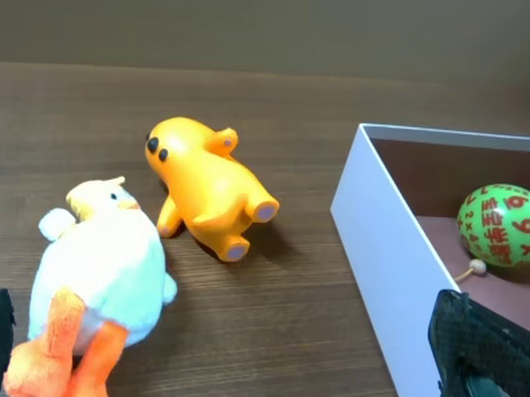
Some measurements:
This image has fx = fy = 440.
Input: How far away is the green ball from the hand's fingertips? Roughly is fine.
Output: Roughly 31 centimeters.
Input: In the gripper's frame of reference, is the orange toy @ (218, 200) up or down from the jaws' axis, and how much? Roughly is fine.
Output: 9 centimeters down.
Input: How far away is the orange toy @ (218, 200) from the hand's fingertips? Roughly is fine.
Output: Roughly 21 centimeters.
